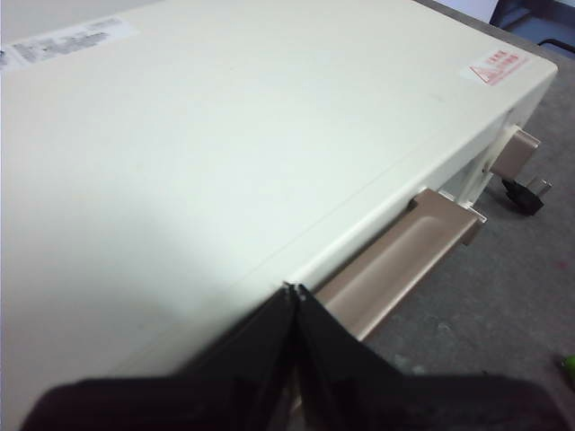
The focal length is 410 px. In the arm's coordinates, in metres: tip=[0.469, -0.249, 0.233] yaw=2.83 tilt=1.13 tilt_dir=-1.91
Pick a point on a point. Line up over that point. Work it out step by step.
Point: at (295, 292)
Where the gripper would land: (296, 321)
Error right in the picture ≈ -0.001 m
Error up in the picture ≈ 0.004 m
Picture right, in the arm's axes = (cos(yaw), sin(yaw)) = (cos(2.83), sin(2.83)) = (-0.952, 0.307)
Picture up, in the arm's axes = (-sin(yaw), cos(yaw)) = (-0.307, -0.952)
Move = error right × picture right + error up × picture up = -0.001 × (-0.952, 0.307) + 0.004 × (-0.307, -0.952) = (0.000, -0.004) m
Goal = tip + move = (0.469, -0.249) + (0.000, -0.004) = (0.469, -0.253) m
Distance to move = √(0.000² + (-0.004)²) = 0.004 m
Lined up before moving (within 0.02 m)? 0.004 < 0.02, so yes
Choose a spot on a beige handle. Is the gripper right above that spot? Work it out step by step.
Beige handle: at (395, 260)
Where the gripper would land: (296, 321)
Error right in the picture ≈ 0.040 m
Error up in the picture ≈ 0.036 m
Picture right, in the arm's axes = (cos(yaw), sin(yaw)) = (cos(2.83), sin(2.83)) = (-0.952, 0.307)
Picture up, in the arm's axes = (-sin(yaw), cos(yaw)) = (-0.307, -0.952)
Move = error right × picture right + error up × picture up = 0.040 × (-0.952, 0.307) + 0.036 × (-0.307, -0.952) = (-0.049, -0.022) m
Goal = tip + move = (0.469, -0.249) + (-0.049, -0.022) = (0.420, -0.271) m
Distance to move = √((-0.049)² + (-0.022)²) = 0.054 m
Lined up (within 0.02 m)? 0.054 ≥ 0.02, so no
